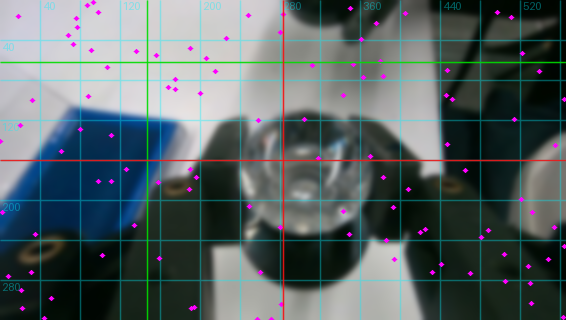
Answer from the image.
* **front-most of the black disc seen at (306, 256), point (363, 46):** black disc seen at (306, 256)
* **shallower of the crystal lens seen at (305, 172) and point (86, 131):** crystal lens seen at (305, 172)
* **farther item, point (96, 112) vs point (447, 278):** point (96, 112)
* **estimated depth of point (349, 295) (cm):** 16
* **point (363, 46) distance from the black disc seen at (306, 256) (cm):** 21
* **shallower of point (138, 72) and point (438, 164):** point (438, 164)
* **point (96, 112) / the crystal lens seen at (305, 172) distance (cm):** 18
